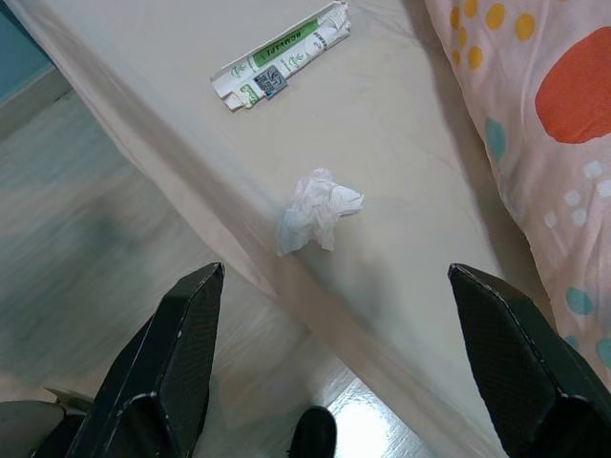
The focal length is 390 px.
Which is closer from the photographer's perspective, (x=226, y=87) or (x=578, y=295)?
(x=578, y=295)

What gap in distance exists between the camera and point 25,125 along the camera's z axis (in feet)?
3.03

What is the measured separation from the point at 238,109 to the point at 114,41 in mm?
168

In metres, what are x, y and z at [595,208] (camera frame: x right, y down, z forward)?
(0.145, -0.009, 0.195)

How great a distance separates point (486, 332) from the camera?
90 mm

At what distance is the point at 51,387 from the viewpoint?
2.519 ft

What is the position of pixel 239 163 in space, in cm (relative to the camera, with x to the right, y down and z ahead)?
(-5.8, -5.6, 34.9)

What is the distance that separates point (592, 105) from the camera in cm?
20.1

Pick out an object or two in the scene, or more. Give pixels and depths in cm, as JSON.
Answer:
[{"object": "crumpled tissue", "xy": [317, 211], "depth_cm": 30.4}]

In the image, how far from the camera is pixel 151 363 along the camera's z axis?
70mm

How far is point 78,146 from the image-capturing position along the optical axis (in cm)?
90.1

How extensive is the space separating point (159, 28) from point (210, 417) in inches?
23.59

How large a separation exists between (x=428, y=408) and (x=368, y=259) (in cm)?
11.6

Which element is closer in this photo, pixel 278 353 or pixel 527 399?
pixel 527 399

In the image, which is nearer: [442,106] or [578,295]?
[578,295]

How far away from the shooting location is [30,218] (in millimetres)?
861

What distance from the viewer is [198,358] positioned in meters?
0.09

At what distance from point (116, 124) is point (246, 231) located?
26.8 cm
